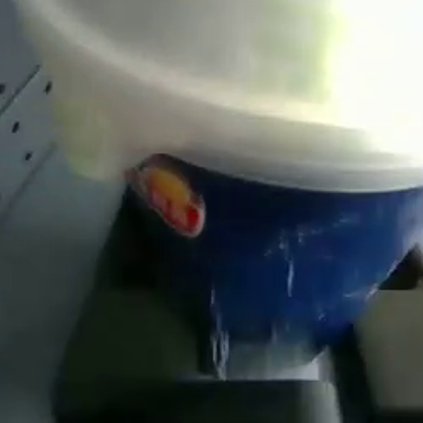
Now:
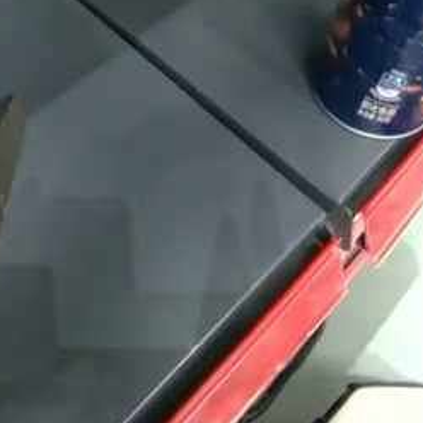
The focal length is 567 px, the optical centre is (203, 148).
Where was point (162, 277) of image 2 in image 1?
out of view
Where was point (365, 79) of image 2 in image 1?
out of view
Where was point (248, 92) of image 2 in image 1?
out of view
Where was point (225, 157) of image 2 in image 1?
out of view
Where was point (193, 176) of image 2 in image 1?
out of view
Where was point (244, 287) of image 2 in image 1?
out of view
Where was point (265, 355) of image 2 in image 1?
out of view
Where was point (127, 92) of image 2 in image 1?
out of view
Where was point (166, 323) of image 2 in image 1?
out of view
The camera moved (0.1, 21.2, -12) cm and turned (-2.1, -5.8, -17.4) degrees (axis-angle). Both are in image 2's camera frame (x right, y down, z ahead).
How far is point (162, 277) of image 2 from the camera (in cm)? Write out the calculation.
Match in image 1: out of view, so can't triangulate
Depth ~ 24.0 cm
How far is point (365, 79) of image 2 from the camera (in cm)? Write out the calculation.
Match in image 1: out of view, so can't triangulate
Depth ~ 25.8 cm
